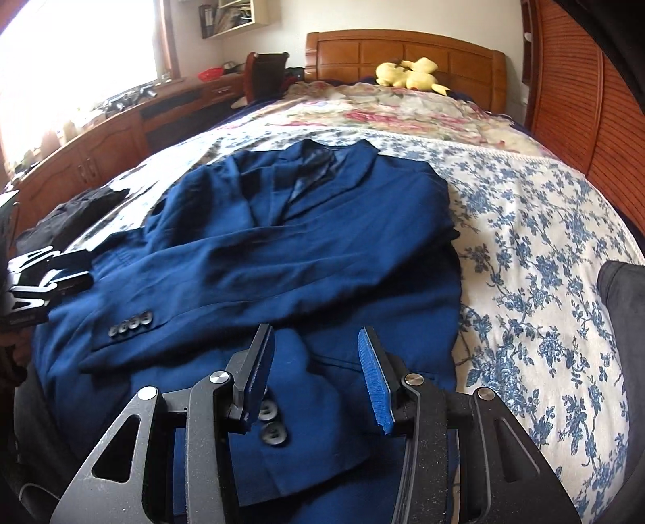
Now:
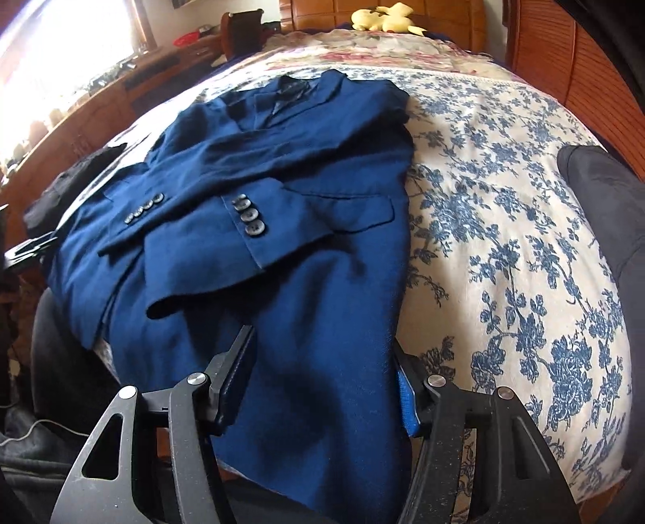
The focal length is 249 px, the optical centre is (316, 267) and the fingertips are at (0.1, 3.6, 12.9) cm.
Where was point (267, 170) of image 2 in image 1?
[285, 314]
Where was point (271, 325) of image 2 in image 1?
out of view
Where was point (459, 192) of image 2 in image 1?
[505, 344]
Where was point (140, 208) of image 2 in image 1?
[124, 323]
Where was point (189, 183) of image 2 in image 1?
[184, 314]
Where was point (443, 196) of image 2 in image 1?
[490, 356]
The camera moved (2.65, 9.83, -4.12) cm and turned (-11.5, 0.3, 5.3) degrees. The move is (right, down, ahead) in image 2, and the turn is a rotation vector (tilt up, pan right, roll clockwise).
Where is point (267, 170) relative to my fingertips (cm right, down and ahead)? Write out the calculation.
Same point in image 1: (285, 314)
Lens distortion: too large to triangulate
Depth by eye: about 23.3 cm
Right of the camera: about -4.9 cm
Down from the camera: about -9.7 cm
Offset = (right, down, depth) - fingertips = (-4.9, -9.7, 23.3) - (0.1, 3.6, 12.9) = (-5.0, -13.3, 10.4) cm
If I closed now, would that point be between the fingertips? no
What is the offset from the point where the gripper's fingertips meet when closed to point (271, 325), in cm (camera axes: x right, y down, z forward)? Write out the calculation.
Same point in image 1: out of view, so can't triangulate
Depth by eye: about 13.5 cm
Right of the camera = (x - centre x) * depth / focal length = (271 - 316) * 13.5 / 249 = -2.4 cm
Down from the camera = (y - centre y) * depth / focal length = (325 - 267) * 13.5 / 249 = 3.1 cm
Offset = (right, down, depth) - fingertips = (-2.4, 3.1, 13.5) - (0.1, 3.6, 12.9) = (-2.5, -0.5, 0.6) cm
If I closed now, would that point be between the fingertips? maybe
